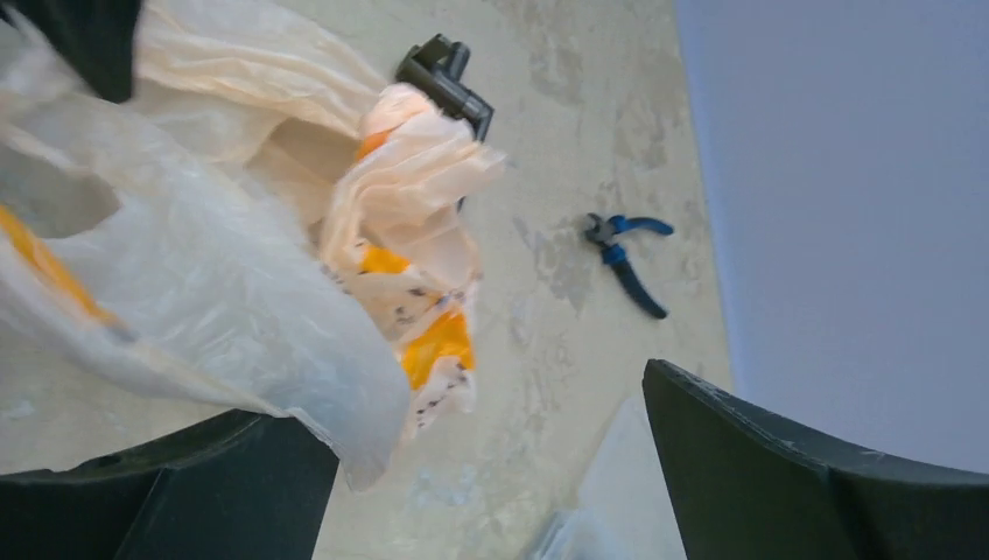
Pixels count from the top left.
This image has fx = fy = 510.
- gripper lateral delta to the bag @ (238, 82) (cm; positive means right): -14
- the bag @ (238, 82) offset from the fingertips along pointing direction (cm): 18
